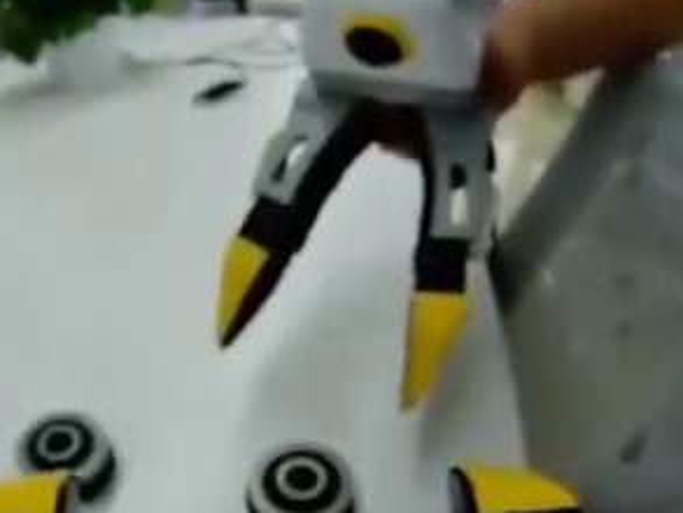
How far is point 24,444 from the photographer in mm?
170

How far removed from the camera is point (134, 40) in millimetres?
1205

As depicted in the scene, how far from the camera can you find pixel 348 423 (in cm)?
23.0

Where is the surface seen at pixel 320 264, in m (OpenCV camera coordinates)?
(-0.014, 0.006, 0.342)

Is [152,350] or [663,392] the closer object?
[663,392]

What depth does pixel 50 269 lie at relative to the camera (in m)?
0.306

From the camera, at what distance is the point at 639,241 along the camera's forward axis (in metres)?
0.258

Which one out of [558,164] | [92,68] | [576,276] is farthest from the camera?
[92,68]

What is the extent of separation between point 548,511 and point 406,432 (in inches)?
5.77

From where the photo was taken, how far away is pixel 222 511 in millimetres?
182

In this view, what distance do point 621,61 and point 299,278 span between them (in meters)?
0.260

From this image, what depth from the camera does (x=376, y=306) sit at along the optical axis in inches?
12.12

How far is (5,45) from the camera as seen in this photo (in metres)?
0.628

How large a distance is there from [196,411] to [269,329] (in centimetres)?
7.1

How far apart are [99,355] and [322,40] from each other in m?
0.200

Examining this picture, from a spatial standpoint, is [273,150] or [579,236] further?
[579,236]

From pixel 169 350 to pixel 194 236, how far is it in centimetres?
12.4

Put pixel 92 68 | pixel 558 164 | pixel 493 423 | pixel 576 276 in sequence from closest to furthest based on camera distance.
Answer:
pixel 493 423
pixel 576 276
pixel 558 164
pixel 92 68

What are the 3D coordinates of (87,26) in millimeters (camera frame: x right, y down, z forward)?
(-401, -379, 666)

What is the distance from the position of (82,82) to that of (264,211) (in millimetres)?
714

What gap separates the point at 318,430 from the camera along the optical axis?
0.736 feet

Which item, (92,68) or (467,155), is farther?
(92,68)

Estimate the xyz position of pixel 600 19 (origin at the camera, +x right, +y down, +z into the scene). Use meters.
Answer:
(0.158, -0.133, 0.238)
